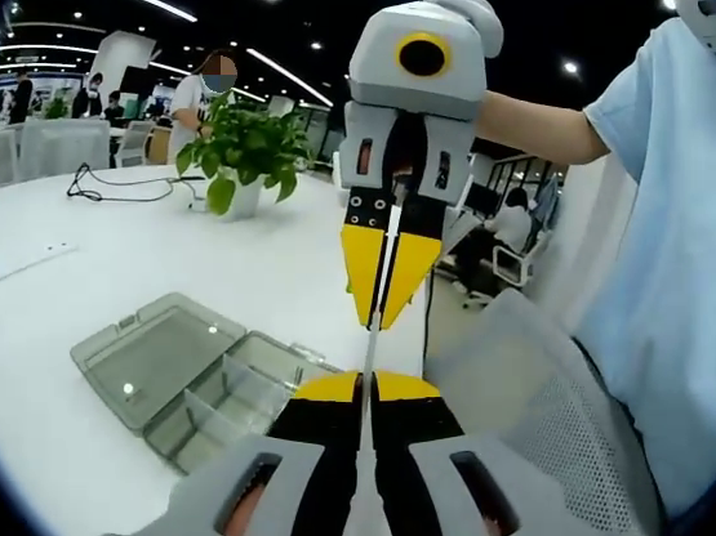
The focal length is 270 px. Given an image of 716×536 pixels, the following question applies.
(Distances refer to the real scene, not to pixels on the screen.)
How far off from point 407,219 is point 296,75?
5.696 meters

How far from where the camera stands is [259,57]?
3.706 meters

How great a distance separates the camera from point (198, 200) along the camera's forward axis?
61.4cm

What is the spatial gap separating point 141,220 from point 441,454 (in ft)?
2.087

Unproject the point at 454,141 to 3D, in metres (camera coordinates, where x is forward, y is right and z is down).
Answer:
(0.138, 0.056, -0.073)

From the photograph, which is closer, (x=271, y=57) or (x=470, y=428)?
(x=470, y=428)

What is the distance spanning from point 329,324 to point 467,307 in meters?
2.445

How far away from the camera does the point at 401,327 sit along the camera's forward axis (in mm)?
432

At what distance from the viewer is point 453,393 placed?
0.948ft

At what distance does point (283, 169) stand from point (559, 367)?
64.5 centimetres

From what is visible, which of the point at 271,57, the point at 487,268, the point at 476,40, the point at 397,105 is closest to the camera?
the point at 476,40

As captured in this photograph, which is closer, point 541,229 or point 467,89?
point 467,89

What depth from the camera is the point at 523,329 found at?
260 mm

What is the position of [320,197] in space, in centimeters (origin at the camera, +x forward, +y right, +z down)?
(121.6, -17.3, -32.2)

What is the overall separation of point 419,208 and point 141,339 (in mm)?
270

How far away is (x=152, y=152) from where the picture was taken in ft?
9.861

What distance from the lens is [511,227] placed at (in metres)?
2.259

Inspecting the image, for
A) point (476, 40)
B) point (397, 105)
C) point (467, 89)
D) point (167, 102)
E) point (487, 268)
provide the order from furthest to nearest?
point (167, 102), point (487, 268), point (397, 105), point (467, 89), point (476, 40)

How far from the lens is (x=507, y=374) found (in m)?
0.246

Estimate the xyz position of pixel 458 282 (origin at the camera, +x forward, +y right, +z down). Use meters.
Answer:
(2.931, 1.133, 0.177)

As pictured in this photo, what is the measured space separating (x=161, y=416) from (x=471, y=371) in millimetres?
315

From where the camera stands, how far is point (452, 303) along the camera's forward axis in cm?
250.1
